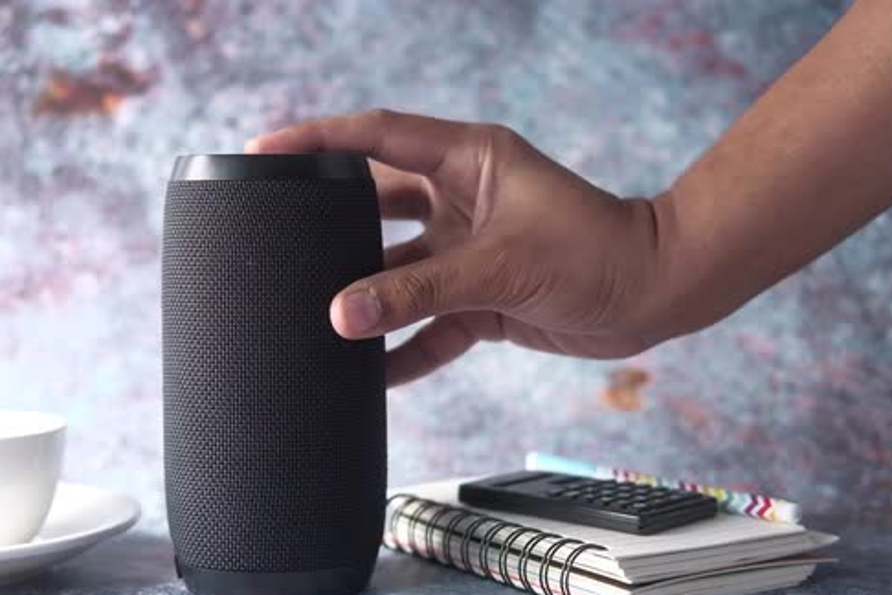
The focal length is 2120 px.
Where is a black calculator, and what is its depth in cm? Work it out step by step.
Pixel: (590, 502)
Edge pixels: (461, 489), (714, 513)
Size in the image = √((714 - 461)² + (513 - 489)²) = 254 px
True size ≈ 10.7 cm
Distance from the camera = focal length · true size / size in the image = 2120 · 10.7 / 254 = 89.3 cm
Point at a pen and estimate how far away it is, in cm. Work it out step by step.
Pixel: (722, 496)
Edge pixels: (527, 456), (799, 515)
Size in the image = √((799 - 527)² + (515 - 456)²) = 278 px
True size ≈ 11.8 cm
Distance from the camera = focal length · true size / size in the image = 2120 · 11.8 / 278 = 90.0 cm
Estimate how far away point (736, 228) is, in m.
0.91
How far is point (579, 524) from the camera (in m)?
0.88
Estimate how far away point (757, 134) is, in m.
0.90
